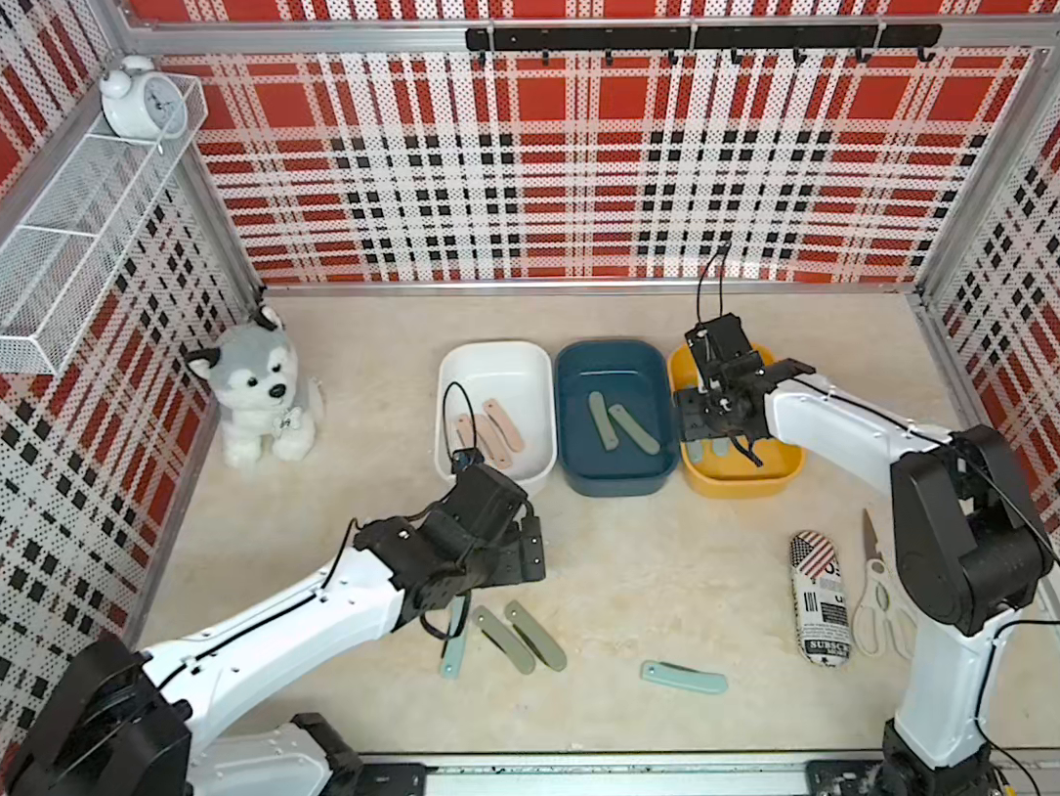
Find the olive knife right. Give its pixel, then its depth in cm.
(650, 443), 103.0 cm
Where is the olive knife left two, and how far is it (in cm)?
(554, 657), 84.5 cm
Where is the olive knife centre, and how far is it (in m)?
(597, 403), 1.076 m
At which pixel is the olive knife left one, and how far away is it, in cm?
(517, 652), 85.2 cm
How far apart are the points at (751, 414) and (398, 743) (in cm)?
53.5
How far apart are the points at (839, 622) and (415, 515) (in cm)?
52.6
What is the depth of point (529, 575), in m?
0.77
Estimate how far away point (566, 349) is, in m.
1.06
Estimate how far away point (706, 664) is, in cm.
84.5
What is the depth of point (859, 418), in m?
0.61
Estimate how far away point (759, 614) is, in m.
0.88
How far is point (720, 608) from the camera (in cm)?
89.1
